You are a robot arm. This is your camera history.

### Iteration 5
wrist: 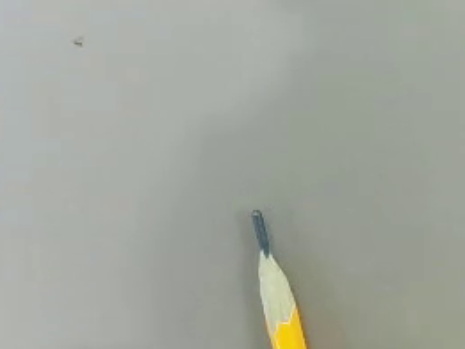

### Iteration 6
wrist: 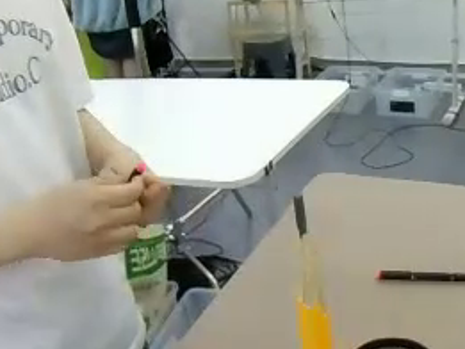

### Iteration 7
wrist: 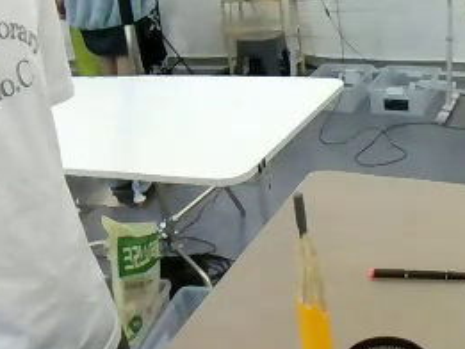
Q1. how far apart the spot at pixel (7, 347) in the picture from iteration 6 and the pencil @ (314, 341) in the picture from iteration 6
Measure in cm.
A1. Estimated: 63.8cm.

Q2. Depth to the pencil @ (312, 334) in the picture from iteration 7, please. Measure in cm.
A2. The depth is 14.2cm.

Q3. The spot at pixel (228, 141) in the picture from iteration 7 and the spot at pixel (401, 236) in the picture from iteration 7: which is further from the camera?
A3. Looks like the spot at pixel (228, 141) in the picture from iteration 7.

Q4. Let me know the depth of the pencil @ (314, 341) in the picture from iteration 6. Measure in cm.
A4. Depth: 14.1cm.

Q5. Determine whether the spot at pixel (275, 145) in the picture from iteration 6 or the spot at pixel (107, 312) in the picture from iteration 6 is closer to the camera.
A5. I'd say the spot at pixel (107, 312) in the picture from iteration 6.

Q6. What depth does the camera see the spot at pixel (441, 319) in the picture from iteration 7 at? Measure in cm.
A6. That's 72.0cm.

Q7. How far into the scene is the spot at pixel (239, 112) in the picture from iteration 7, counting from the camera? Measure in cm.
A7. Close to 145.3cm.

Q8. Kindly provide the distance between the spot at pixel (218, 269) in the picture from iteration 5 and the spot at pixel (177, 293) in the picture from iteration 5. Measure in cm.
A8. About 1.2cm.

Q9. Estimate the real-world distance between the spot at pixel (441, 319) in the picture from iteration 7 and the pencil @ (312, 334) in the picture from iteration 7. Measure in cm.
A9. Around 63.5cm, point to point.

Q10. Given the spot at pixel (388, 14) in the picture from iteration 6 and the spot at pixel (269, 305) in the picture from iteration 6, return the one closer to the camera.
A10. The spot at pixel (269, 305) in the picture from iteration 6 is the nearer one.

